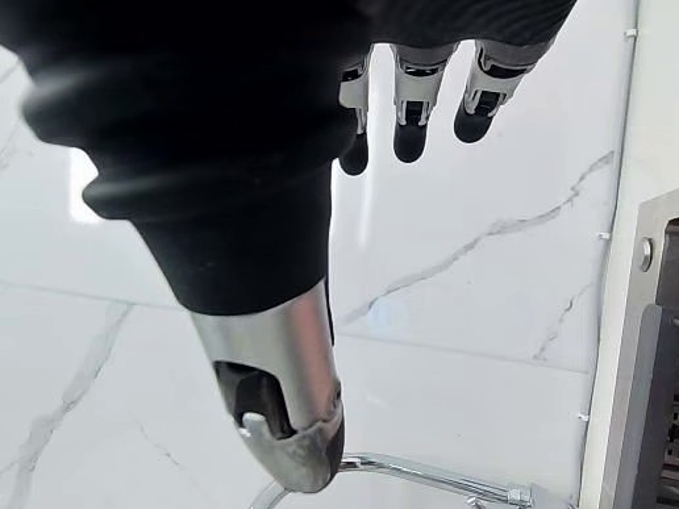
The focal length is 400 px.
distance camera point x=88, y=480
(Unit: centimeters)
54.7 cm.
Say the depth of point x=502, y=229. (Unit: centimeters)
50.2 cm.
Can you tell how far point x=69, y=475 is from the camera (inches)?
21.9 in.
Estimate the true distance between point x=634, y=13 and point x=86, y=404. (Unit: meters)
0.845 m.
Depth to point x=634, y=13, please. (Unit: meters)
0.453 m.
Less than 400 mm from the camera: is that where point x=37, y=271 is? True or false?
False.
